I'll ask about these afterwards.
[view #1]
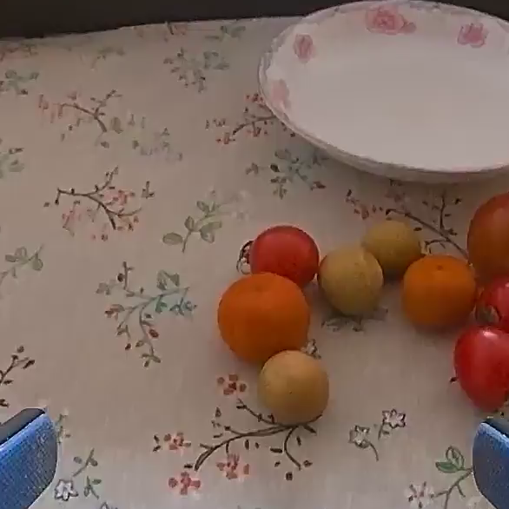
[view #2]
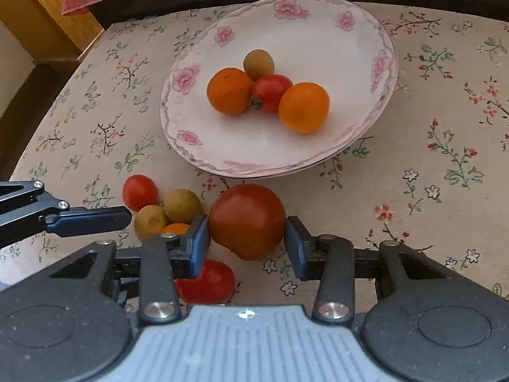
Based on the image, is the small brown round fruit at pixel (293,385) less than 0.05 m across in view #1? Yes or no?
Yes.
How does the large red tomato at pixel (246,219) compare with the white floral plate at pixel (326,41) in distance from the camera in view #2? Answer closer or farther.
Closer.
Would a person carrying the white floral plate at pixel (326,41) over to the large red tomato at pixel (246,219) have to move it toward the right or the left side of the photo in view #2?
Left.
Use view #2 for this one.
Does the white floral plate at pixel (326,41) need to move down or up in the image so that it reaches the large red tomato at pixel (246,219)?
Down.
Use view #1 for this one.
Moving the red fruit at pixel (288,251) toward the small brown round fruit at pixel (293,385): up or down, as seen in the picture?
Down.
